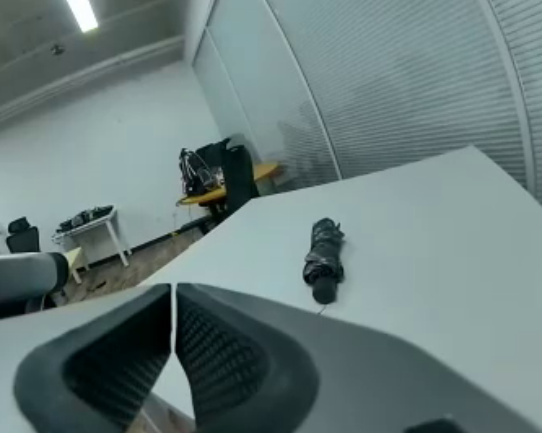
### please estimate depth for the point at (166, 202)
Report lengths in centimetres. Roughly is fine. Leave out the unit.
308

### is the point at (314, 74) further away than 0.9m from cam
Yes

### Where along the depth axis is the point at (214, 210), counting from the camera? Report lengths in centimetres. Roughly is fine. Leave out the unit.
211

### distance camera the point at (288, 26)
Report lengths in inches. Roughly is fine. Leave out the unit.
50

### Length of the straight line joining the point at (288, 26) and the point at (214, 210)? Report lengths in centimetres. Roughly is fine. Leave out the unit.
152

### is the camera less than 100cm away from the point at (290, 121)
No

